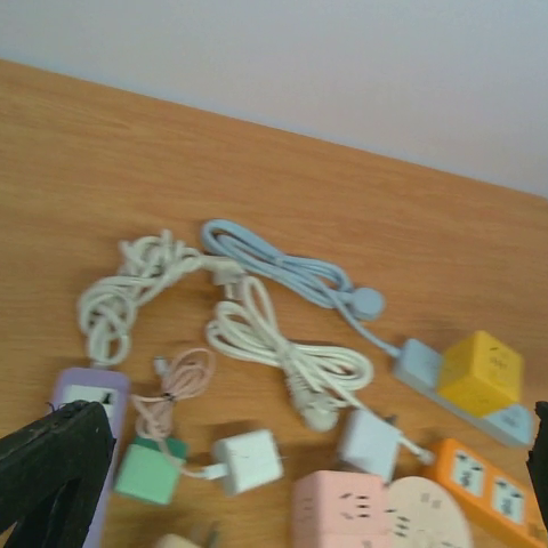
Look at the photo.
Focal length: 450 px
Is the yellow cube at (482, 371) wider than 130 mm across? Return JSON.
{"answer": false}
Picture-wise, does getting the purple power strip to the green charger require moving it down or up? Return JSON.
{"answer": "down"}
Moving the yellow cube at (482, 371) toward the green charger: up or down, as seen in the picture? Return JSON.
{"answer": "down"}
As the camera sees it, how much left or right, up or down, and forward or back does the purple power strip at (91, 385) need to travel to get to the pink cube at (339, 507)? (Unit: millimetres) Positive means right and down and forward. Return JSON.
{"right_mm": 186, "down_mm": 91, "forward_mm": 0}
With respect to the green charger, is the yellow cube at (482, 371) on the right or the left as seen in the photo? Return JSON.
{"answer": "right"}
